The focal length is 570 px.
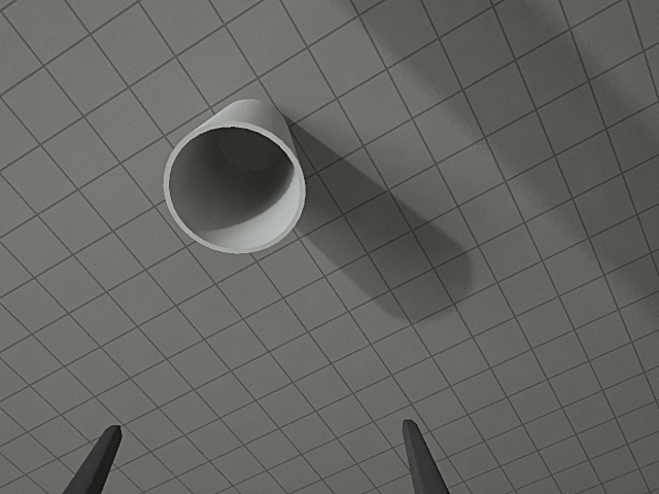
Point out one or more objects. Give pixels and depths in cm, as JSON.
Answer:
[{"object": "cup", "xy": [236, 179], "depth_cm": 40.7}]

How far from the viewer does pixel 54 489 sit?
569 millimetres

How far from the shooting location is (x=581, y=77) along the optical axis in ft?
1.332

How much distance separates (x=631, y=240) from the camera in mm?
466

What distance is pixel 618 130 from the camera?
424mm

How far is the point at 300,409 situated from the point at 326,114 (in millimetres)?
276

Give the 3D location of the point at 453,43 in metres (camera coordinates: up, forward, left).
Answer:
(0.139, 0.392, -0.085)

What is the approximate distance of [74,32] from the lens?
1.249ft

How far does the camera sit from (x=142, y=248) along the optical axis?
0.454 meters

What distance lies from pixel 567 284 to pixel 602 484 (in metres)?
0.255

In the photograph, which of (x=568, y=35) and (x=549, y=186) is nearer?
(x=568, y=35)

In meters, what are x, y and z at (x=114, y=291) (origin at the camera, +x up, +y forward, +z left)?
(-0.037, 0.470, 0.176)

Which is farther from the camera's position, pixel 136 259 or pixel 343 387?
pixel 343 387

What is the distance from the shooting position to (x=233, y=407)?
529mm

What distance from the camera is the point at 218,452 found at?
0.554 meters

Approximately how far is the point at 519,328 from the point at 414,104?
0.223m

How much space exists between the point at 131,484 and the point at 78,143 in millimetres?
348
